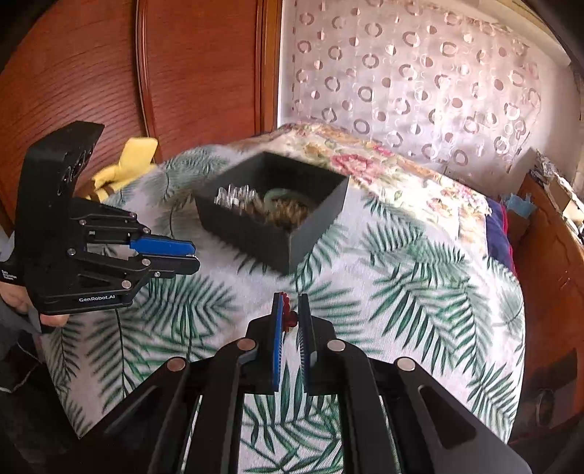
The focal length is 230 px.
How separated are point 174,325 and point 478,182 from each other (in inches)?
87.97

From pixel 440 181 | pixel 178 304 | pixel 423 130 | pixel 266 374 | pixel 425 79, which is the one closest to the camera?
pixel 266 374

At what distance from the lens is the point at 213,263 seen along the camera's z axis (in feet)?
0.75

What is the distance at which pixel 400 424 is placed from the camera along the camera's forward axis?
0.147 ft

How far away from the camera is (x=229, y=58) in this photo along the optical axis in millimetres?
850

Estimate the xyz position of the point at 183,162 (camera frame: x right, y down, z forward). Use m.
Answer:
(-0.220, -0.154, 0.405)

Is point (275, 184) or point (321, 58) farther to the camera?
point (321, 58)

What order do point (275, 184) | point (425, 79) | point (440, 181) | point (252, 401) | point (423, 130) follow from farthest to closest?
point (423, 130), point (425, 79), point (440, 181), point (275, 184), point (252, 401)

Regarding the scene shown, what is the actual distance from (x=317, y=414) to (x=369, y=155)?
1.27 metres

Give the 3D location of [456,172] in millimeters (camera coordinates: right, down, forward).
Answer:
(1443, -586, 1533)

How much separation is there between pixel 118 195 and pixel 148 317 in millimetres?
285

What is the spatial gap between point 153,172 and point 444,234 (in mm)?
527

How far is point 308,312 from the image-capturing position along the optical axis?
4.05 inches

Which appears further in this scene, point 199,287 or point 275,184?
point 275,184

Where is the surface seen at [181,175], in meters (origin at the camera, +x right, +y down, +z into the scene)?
(-0.202, -0.114, 0.366)

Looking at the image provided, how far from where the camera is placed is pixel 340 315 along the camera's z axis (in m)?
0.19

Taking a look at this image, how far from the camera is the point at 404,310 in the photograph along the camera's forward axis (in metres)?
0.19

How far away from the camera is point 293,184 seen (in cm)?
29.6

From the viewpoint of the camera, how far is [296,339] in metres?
0.17

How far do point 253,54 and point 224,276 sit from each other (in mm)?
1308

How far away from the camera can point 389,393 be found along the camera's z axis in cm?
6.0

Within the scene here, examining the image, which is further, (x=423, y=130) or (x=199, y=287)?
(x=423, y=130)

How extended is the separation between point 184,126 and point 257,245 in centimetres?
96.4
